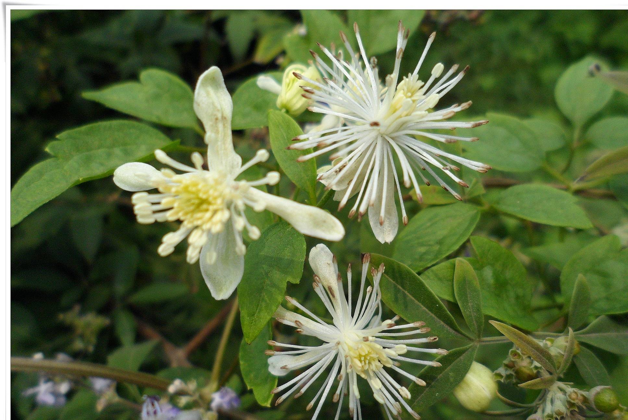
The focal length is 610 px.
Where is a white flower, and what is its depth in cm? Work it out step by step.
Pixel: (215, 197)
Edge pixels: (163, 151), (251, 238)
Apparent size = √((251 - 163)² + (238 - 151)²) = 124 px
Actual size ≈ 1.5 cm
Distance from the camera = focal length × actual size / apparent size = 610 × 1.5 / 124 = 7.4 cm
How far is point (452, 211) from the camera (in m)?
0.083
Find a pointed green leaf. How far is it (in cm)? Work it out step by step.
Pixel: (82, 160)
Edge pixels: (10, 198), (149, 126)
Apparent size = √((149 - 10)² + (198 - 126)²) = 157 px
Actual size ≈ 2.1 cm
Distance from the camera = focal length × actual size / apparent size = 610 × 2.1 / 157 = 8.2 cm
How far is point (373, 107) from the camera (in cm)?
8.0
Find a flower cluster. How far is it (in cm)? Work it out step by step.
Pixel: (383, 131)
Edge pixels: (355, 25), (407, 219)
Apparent size = √((407 - 355)² + (219 - 25)²) = 201 px
Actual size ≈ 2.6 cm
Distance from the camera = focal length × actual size / apparent size = 610 × 2.6 / 201 = 7.9 cm
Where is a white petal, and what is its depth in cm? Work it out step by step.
Pixel: (216, 120)
Edge pixels: (208, 70), (227, 171)
Apparent size = √((227 - 208)² + (171 - 70)²) = 103 px
Actual size ≈ 1.3 cm
Distance from the camera = focal length × actual size / apparent size = 610 × 1.3 / 103 = 7.7 cm
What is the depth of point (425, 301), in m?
0.075
